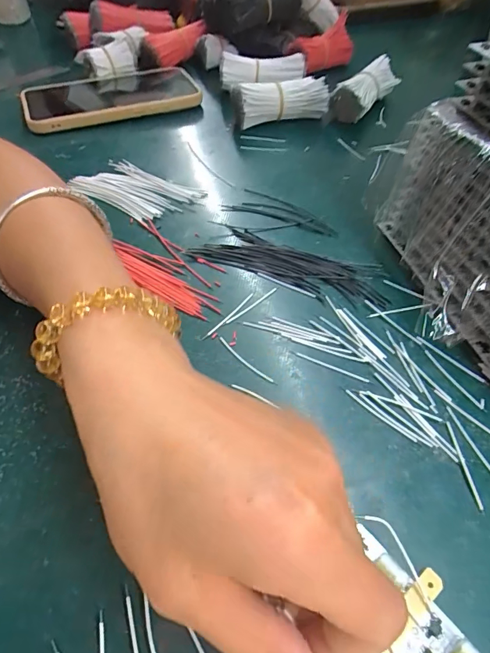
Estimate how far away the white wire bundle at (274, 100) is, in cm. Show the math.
Edges: (233, 108), (330, 93)
Physical span ≈ 9.4 cm
Span in the image = sqrt((330 - 233)^2 + (108 - 93)^2) = 98 px
Focal length ≈ 420 px
Depth = focal length * physical span / span in the image = 420 * 9.4 / 98 = 40.3 cm
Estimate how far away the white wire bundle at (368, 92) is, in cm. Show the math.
Edges: (330, 117), (390, 63)
Physical span ≈ 8.3 cm
Span in the image = sqrt((390 - 330)^2 + (117 - 63)^2) = 81 px
Depth = focal length * physical span / span in the image = 420 * 8.3 / 81 = 43.0 cm
